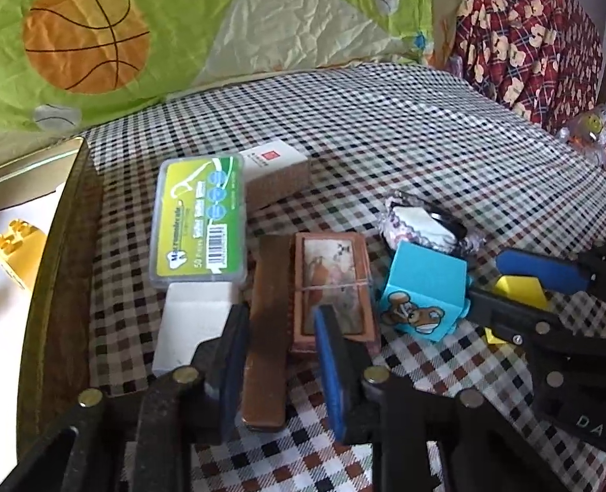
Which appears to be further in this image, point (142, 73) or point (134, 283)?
point (142, 73)

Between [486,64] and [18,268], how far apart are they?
85.7 cm

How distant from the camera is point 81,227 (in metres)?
0.167

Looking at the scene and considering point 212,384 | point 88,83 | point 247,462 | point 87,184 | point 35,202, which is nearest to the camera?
point 212,384

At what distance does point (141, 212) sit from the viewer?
21.6cm

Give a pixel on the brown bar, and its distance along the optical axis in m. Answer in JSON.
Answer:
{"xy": [269, 285], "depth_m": 0.151}

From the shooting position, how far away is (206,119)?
0.330 m

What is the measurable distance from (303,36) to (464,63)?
0.454 metres

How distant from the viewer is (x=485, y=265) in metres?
0.183

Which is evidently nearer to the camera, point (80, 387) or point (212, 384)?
point (212, 384)

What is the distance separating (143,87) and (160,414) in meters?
0.398

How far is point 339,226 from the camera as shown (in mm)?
208

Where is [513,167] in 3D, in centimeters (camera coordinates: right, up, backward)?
(22.8, 8.2, -27.9)

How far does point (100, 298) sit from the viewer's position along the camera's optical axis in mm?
159

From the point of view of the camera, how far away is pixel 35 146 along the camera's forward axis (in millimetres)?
296

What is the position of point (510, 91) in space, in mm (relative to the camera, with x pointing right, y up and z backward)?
(539, 383, -610)

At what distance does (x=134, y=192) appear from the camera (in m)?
0.234

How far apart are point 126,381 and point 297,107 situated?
333mm
